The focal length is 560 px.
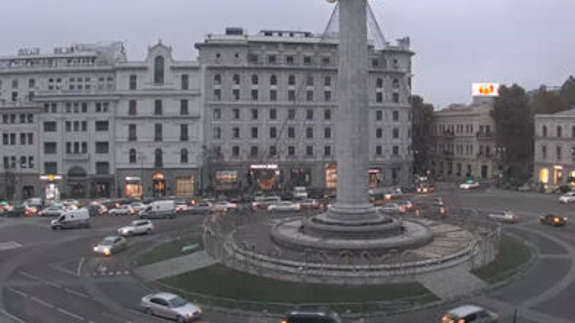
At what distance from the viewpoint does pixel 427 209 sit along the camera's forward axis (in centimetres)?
5963

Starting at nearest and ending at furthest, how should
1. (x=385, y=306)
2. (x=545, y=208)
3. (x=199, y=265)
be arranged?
(x=385, y=306), (x=199, y=265), (x=545, y=208)

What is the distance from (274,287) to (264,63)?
171 feet

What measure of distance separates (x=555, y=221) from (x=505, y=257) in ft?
54.2

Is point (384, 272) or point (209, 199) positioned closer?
point (384, 272)

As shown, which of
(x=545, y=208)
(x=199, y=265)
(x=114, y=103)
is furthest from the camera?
(x=114, y=103)

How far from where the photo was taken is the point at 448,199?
70.8m

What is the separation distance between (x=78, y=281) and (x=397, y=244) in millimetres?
20472

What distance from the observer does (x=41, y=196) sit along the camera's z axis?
3028 inches

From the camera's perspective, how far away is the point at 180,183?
7740cm

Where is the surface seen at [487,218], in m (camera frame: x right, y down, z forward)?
(18.38, 5.21, 50.56)

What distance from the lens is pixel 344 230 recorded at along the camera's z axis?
3859cm

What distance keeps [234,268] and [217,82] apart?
46877mm

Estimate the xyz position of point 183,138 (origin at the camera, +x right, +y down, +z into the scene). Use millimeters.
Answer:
(-14247, -3262, 76781)

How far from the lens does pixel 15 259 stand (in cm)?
4131

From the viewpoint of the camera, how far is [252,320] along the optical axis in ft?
90.3

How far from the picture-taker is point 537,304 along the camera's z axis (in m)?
28.6

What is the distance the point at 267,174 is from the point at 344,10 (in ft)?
143

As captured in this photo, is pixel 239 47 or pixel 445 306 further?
pixel 239 47

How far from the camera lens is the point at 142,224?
166 feet

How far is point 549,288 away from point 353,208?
44.9 ft

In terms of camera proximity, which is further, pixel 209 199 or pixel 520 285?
pixel 209 199

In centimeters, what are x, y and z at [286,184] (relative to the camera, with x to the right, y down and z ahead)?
(-17, 331, 7978)
